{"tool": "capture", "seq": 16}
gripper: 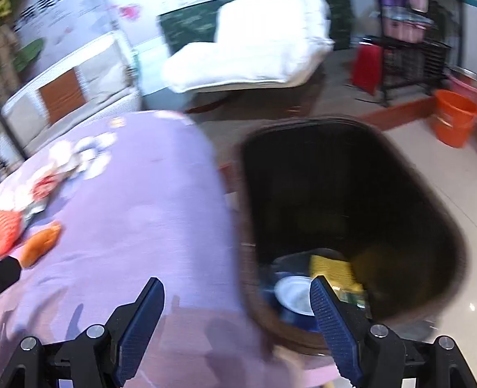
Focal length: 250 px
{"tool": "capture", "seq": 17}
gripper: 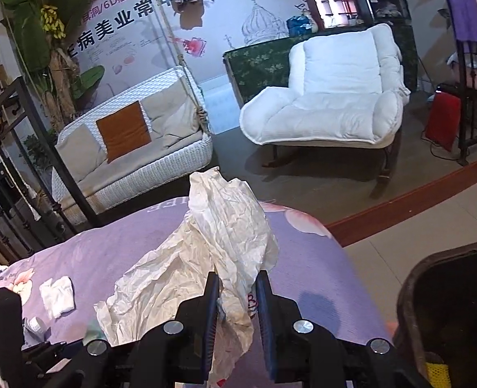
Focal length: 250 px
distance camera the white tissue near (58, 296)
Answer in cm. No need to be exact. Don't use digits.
Thirty centimetres.

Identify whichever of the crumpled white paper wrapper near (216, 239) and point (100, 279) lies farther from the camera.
Point (100, 279).

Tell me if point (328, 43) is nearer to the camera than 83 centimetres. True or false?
False.

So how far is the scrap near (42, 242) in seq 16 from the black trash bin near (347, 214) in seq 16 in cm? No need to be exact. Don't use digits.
Forty-eight centimetres.

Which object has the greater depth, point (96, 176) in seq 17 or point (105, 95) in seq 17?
Point (105, 95) in seq 17.

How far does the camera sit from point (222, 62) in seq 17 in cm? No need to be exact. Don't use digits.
Two hundred eighteen centimetres.

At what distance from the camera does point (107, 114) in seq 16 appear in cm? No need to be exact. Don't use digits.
One hundred twenty centimetres.

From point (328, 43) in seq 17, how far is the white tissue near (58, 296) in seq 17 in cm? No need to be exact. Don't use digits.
One hundred eighty-four centimetres.

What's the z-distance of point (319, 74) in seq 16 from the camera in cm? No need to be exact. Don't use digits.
One hundred fifty-five centimetres.

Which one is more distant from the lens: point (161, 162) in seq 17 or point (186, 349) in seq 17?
Point (161, 162) in seq 17.

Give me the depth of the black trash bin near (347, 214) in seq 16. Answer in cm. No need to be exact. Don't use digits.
Forty-two centimetres.

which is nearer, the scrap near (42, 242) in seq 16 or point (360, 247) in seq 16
The scrap near (42, 242) in seq 16.

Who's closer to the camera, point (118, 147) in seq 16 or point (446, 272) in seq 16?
Point (446, 272) in seq 16.

